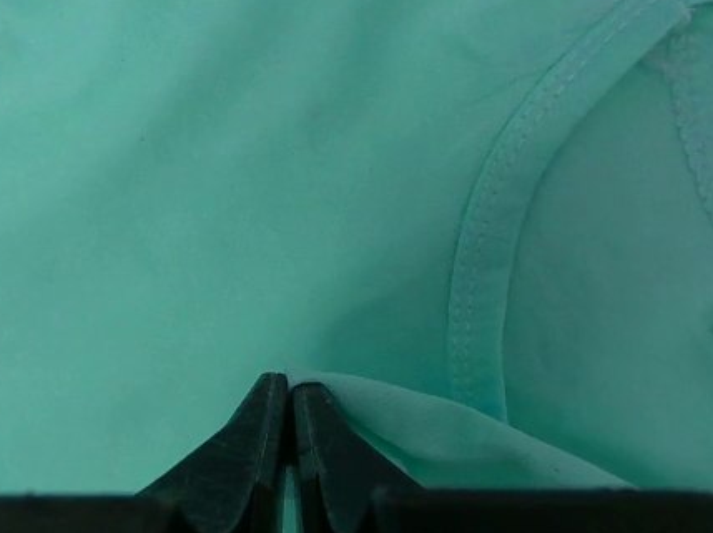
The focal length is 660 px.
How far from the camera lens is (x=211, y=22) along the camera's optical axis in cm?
18.6

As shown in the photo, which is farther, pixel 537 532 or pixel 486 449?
pixel 486 449

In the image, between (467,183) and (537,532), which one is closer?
(537,532)

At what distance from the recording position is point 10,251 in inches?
7.31

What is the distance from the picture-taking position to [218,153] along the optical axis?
184 mm

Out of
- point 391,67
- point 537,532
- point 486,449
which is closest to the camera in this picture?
point 537,532

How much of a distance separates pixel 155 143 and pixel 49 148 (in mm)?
34

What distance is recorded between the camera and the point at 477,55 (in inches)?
7.17

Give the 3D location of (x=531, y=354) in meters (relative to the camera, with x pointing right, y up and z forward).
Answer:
(0.045, -0.023, 0.175)

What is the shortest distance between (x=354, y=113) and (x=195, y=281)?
0.211 ft

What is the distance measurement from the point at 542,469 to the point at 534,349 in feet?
0.10

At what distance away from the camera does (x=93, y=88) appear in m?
0.19

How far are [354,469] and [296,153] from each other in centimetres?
11.3

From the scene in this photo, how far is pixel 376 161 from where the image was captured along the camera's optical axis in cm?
18.1

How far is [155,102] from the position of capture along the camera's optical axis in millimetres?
185

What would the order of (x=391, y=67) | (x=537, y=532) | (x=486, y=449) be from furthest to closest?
(x=391, y=67) → (x=486, y=449) → (x=537, y=532)

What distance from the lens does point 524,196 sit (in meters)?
0.18

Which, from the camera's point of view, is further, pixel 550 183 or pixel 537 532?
pixel 550 183

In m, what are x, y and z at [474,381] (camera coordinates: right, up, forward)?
(0.031, -0.030, 0.174)

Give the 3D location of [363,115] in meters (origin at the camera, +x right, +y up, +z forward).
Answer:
(0.002, 0.041, 0.183)

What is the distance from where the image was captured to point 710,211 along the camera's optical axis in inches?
7.05

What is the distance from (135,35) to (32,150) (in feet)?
0.15

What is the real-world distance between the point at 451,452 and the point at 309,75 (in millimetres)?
108
